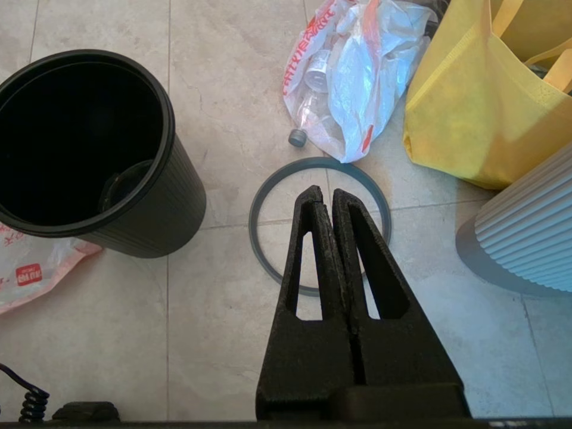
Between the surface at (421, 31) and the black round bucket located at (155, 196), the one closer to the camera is the black round bucket located at (155, 196).
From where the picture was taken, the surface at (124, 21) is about 82.6 centimeters away.
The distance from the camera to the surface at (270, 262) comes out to 67.3 centimeters.
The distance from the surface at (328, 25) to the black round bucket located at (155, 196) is 41.3 centimeters.
